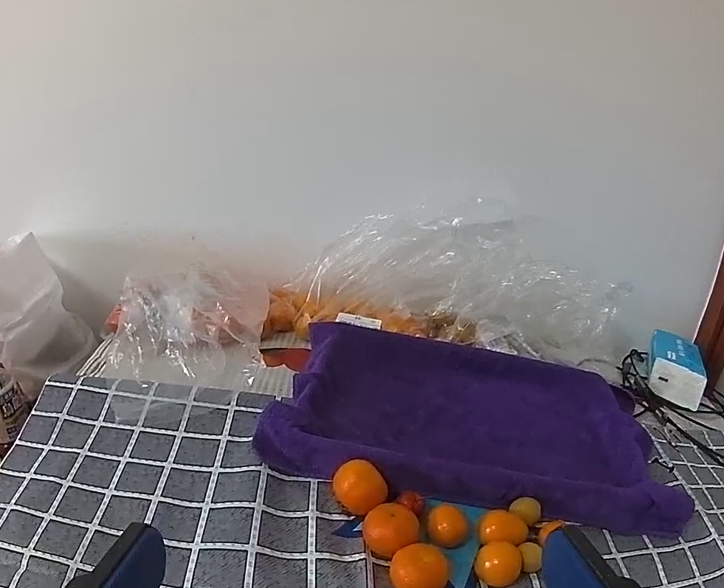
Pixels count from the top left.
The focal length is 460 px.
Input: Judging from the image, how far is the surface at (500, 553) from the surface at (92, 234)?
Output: 67.5 centimetres.
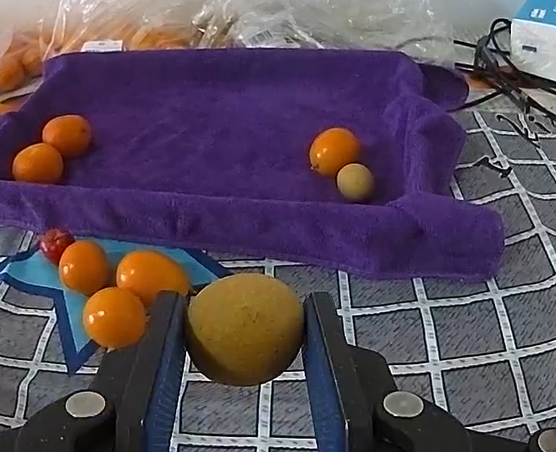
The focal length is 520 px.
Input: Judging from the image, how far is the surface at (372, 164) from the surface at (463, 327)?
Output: 14.6 centimetres.
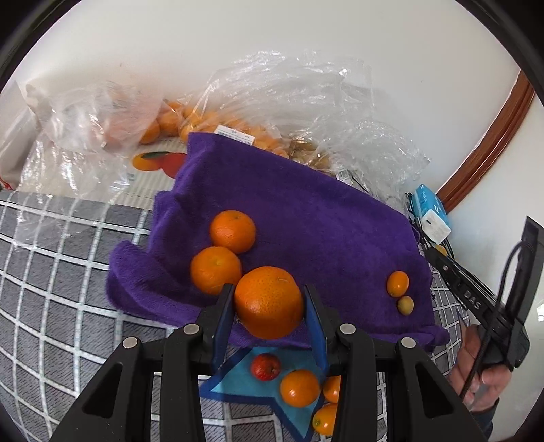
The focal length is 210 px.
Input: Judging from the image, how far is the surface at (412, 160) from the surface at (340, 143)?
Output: 14.2 centimetres.
